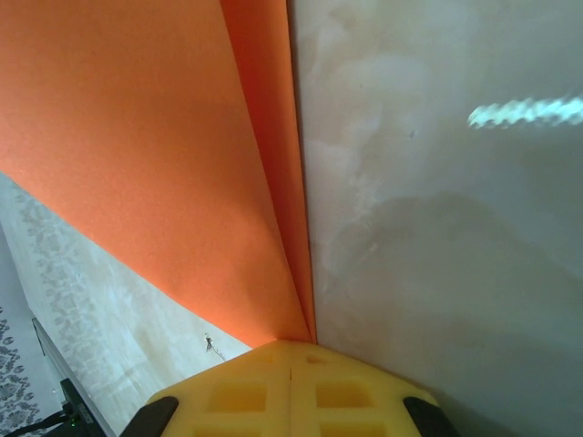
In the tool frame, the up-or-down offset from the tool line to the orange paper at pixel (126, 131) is 5.3 cm up.
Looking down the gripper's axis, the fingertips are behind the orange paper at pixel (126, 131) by 2.5 cm.
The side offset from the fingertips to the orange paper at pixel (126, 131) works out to 4.4 cm left.
